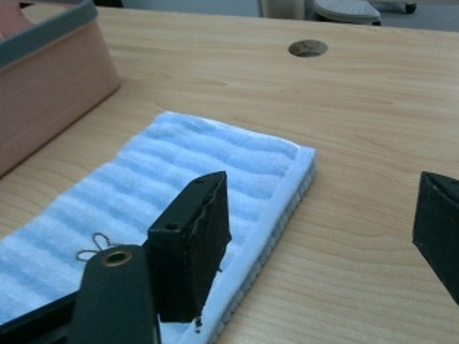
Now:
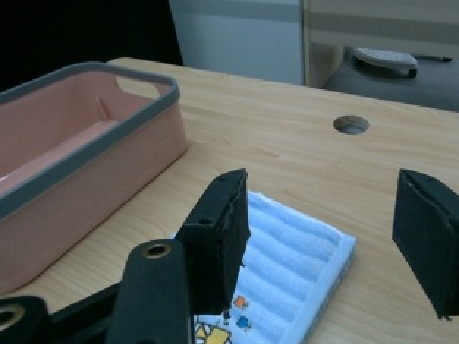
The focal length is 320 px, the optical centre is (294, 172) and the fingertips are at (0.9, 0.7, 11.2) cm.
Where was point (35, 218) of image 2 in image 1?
out of view
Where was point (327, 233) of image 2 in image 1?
[281, 146]
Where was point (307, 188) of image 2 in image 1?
[260, 111]
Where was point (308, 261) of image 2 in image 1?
[260, 179]
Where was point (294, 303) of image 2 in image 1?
[244, 225]
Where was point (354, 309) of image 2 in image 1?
[317, 227]
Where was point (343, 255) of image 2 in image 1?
[302, 168]
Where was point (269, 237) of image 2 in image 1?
[214, 160]
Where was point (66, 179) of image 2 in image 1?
out of view
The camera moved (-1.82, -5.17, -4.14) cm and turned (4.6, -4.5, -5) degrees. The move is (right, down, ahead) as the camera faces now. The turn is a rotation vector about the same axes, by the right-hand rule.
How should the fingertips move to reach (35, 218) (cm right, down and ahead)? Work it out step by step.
Match in image 1: out of view, so can't triangulate
Depth ≈ 26.0 cm
Right of the camera ≈ -21.2 cm
Down from the camera ≈ 3.8 cm
Offset = (right, down, depth) - fingertips = (-21.2, 3.8, 26.0) - (0.9, 0.7, 11.2) = (-22.1, 3.1, 14.8) cm
Would closing now pinch that exact spot? no
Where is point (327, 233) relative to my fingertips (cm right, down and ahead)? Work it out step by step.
Match in image 1: (281, 146)
Lens distortion: small
With the camera's turn undone = (281, 146) rotated by (-4.6, 4.5, 5) degrees = (307, 172)
Parallax in y = 172 - 233 = -61 px
Pixels from centre = 172 - 172 = 0 px
Depth = (focal length × move down - pixels from centre × move ahead) / parallax = (320 × (-5.17) - 0 × (-4.14)) / (-61) = (-1654.4 - 0) / (-61) = -1654.4 / (-61) = 27.1 cm
Right of the camera = (x - centre x) × depth / focal length = (327 - 294) × 27.1 / 320 = 2.8 cm
Down from the camera = (y - centre y) × depth / focal length = (233 - 172) × 27.1 / 320 = 5.2 cm
Offset = (right, down, depth) - fingertips = (2.8, 5.2, 27.1) - (0.9, 0.7, 11.2) = (1.9, 4.5, 15.9) cm
Would closing now pinch that exact spot? no
